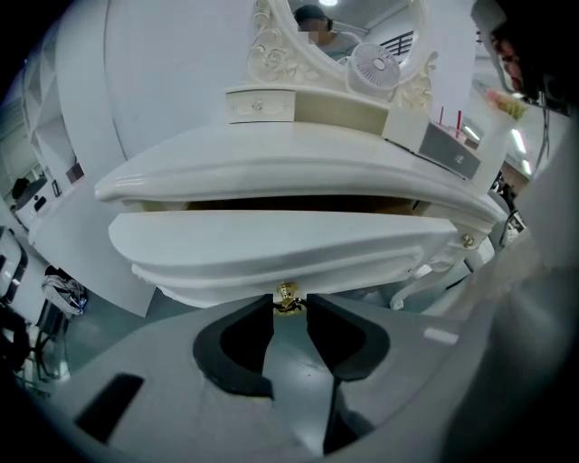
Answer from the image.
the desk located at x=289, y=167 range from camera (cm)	10
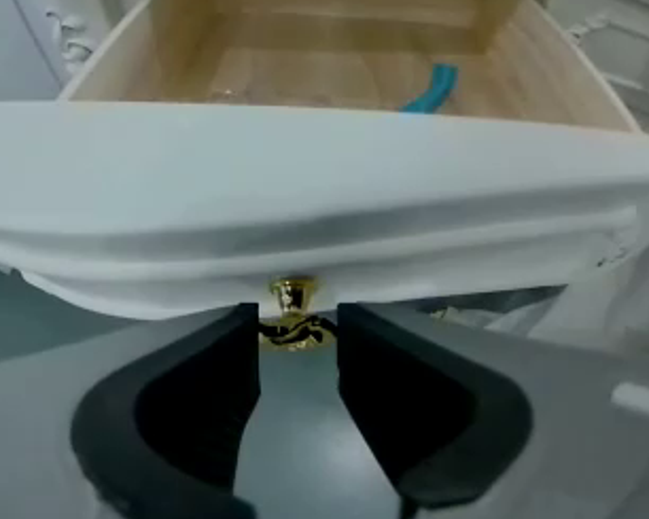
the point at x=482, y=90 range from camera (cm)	24
